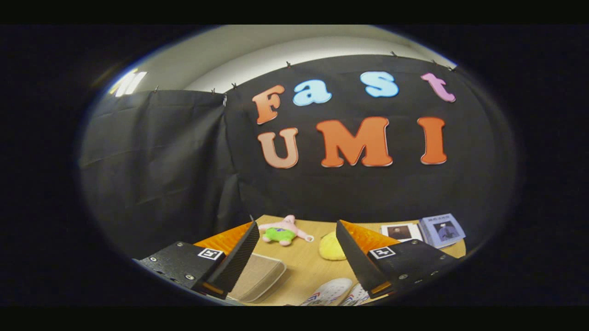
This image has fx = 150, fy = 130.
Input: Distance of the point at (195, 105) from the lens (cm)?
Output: 76.7 cm
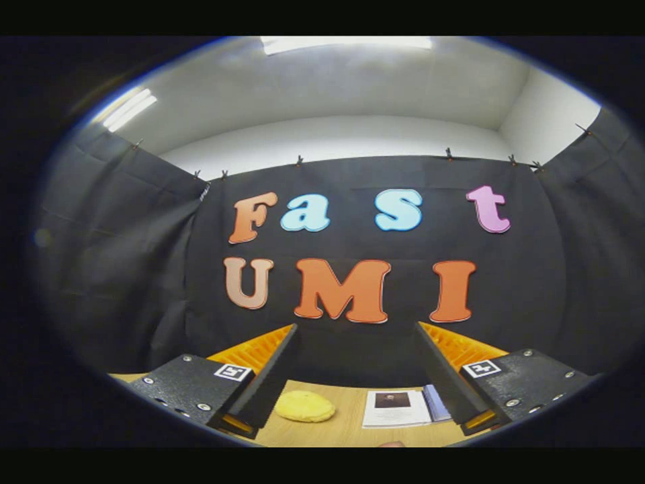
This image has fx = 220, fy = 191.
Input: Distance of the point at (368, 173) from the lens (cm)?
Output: 90.5 cm
